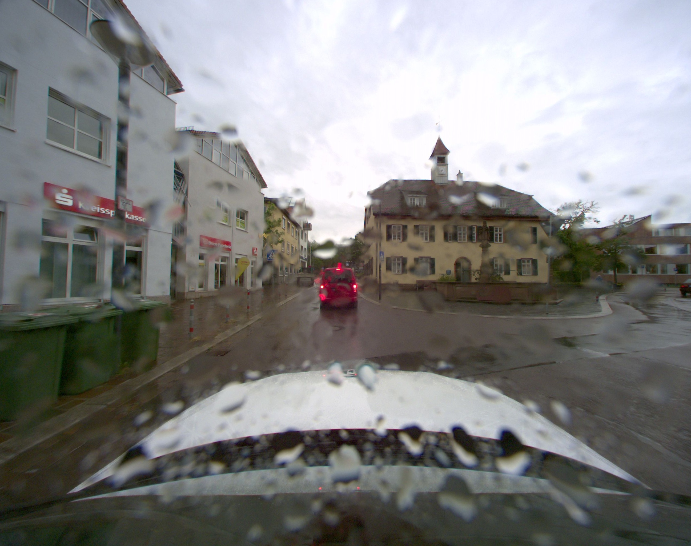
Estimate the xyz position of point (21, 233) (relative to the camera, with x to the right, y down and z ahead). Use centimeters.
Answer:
(-871, -100, 685)

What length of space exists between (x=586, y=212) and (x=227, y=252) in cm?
3914

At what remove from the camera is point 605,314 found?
9.64 metres

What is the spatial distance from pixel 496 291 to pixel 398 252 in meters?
12.6

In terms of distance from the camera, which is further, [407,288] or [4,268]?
[407,288]

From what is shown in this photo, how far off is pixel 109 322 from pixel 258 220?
19721 millimetres

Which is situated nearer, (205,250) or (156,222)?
(156,222)

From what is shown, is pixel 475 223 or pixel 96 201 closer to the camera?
pixel 96 201

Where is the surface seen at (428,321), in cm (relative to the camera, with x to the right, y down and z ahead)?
(248, 156, 819)

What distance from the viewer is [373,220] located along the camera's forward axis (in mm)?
25519

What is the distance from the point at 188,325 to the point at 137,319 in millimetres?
1869

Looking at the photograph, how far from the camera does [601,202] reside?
29.7m

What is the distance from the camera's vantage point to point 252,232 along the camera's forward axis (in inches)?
834

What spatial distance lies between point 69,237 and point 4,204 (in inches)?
59.4

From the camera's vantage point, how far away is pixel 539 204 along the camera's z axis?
26.7 m

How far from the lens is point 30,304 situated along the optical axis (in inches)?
278

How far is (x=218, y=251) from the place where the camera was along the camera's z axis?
17348 mm

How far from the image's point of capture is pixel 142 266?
9995 millimetres

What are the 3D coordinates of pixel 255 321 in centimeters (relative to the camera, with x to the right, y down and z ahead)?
(-369, 194, 1006)

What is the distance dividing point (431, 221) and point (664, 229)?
74.9 meters

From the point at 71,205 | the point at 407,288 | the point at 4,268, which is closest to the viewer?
the point at 4,268

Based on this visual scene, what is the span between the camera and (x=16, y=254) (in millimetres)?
6776

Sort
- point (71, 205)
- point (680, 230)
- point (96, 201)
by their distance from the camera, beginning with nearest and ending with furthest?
1. point (71, 205)
2. point (96, 201)
3. point (680, 230)
